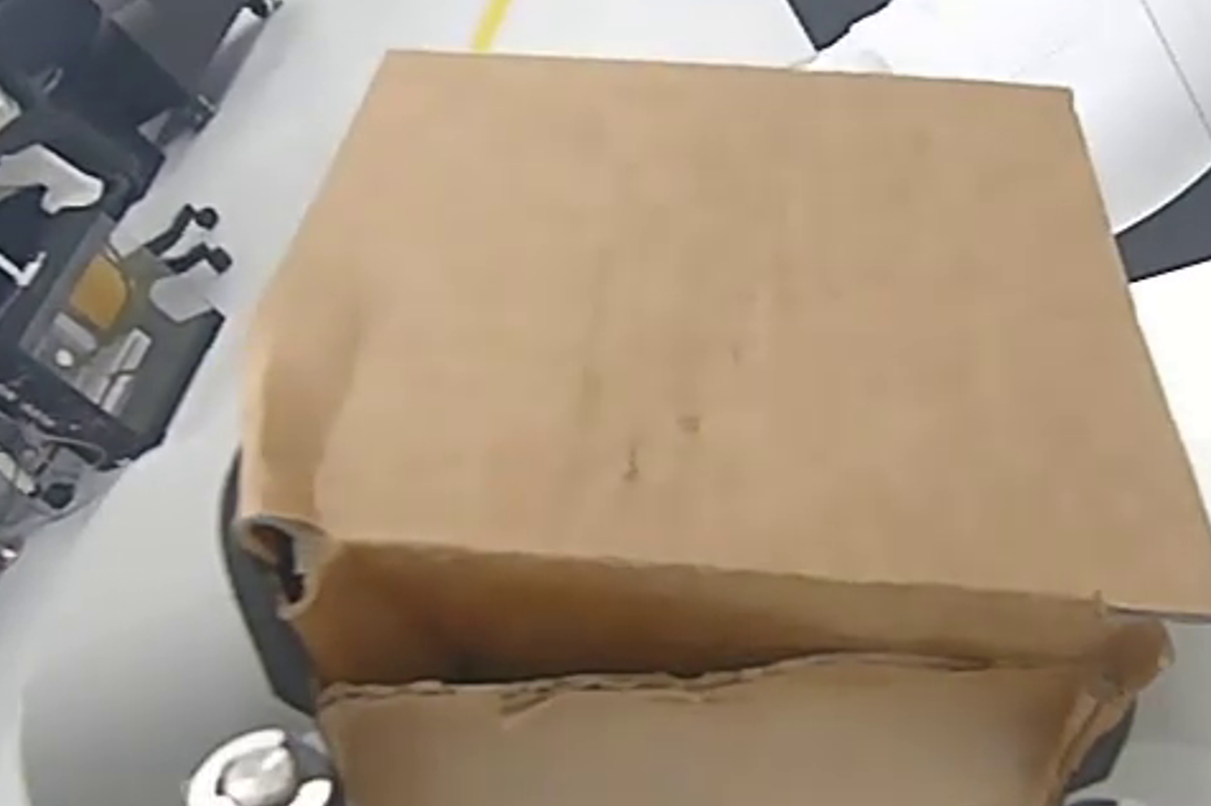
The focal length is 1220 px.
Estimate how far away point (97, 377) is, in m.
3.053
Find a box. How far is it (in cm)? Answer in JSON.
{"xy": [736, 532], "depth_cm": 9.8}
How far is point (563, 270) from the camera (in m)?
0.122
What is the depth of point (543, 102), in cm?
14.1
